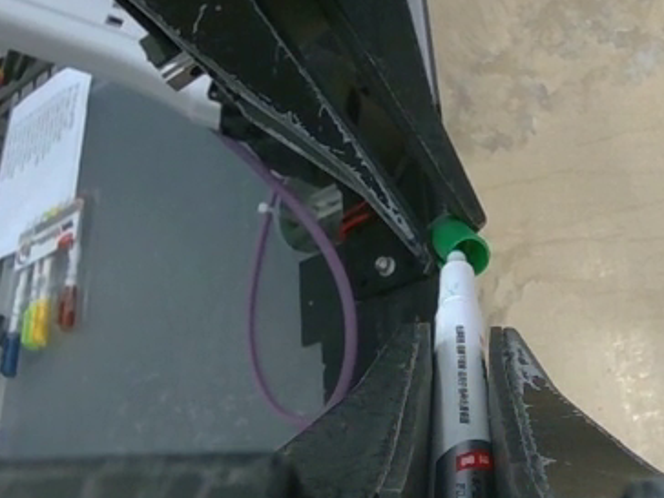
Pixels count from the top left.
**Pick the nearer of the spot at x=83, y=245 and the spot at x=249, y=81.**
spot at x=249, y=81

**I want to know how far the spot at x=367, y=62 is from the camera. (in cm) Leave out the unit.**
19.6

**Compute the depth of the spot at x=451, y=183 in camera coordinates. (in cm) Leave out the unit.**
21.3

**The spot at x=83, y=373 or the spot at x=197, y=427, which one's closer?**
spot at x=197, y=427

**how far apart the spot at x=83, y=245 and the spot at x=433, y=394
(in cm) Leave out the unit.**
73.2

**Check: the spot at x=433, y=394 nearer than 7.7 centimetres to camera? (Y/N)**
N.

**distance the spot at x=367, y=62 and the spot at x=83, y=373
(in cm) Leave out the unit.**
59.9

